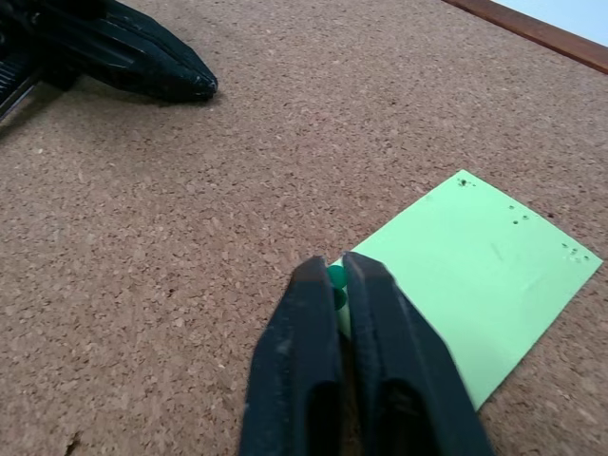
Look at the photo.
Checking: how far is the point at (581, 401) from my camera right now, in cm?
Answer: Somewhere near 8.6 centimeters.
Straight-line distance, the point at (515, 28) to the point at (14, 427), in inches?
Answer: My estimate is 10.5 inches.
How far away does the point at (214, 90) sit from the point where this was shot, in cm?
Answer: The depth is 16.5 centimeters.
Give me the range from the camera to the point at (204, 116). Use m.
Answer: About 0.162 meters.
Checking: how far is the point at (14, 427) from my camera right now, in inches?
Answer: About 3.5 inches.
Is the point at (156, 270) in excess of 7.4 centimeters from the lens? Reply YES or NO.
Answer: YES
